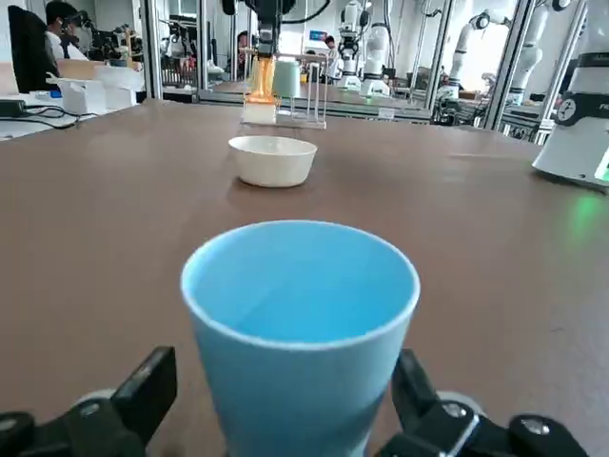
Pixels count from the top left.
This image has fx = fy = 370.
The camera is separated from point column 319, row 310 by 6.0 inches.
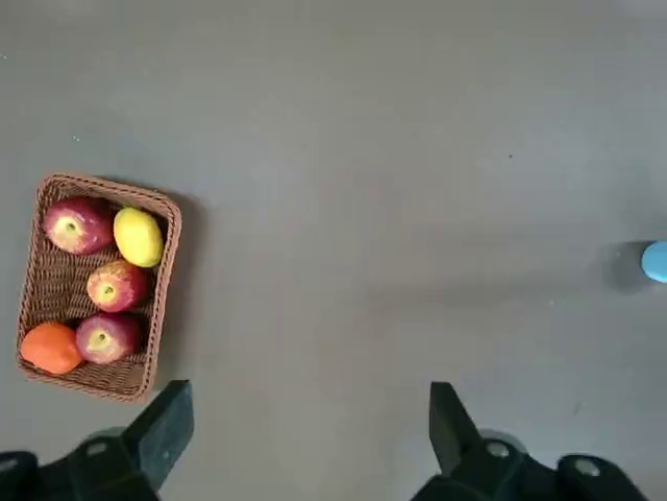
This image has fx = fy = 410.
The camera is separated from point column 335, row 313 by 23.9 inches.
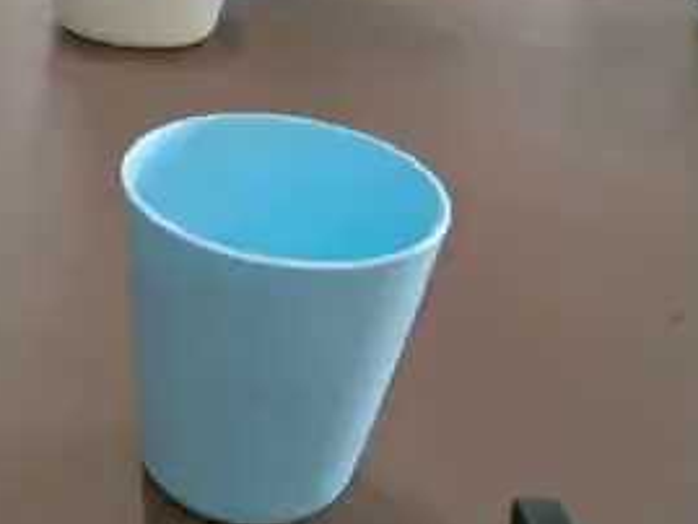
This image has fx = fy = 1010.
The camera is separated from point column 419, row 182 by 9.7 inches.
